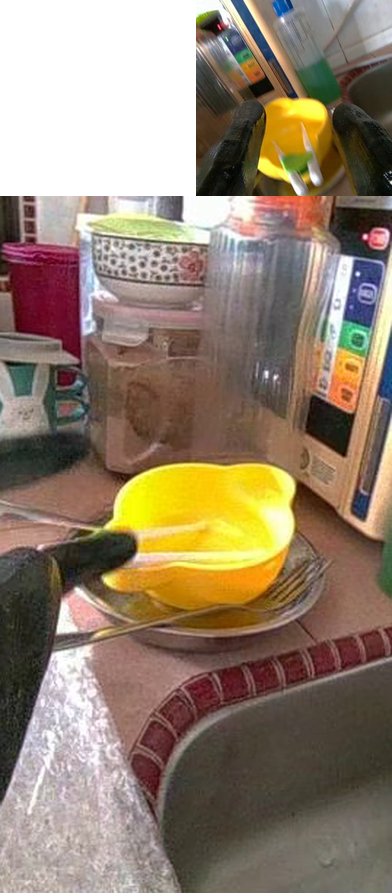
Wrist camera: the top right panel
Would you say the utensil near (302,166) sits under 30 centimetres away from the camera?
A. Yes
B. No
Answer: A
Would you say the spot at (214,129) sits under 19 centimetres away from the camera?
A. No
B. Yes
Answer: A
Would you say the spot at (288,120) sits under 20 centimetres away from the camera?
A. No
B. Yes
Answer: A
Would you say the spot at (373,70) sits under 20 centimetres away from the camera?
A. Yes
B. No
Answer: B
Would you say the spot at (340,10) sits under 90 centimetres away from the camera?
A. Yes
B. No
Answer: A
Would you say the spot at (253,84) sits under 55 centimetres away from the camera?
A. Yes
B. No
Answer: A
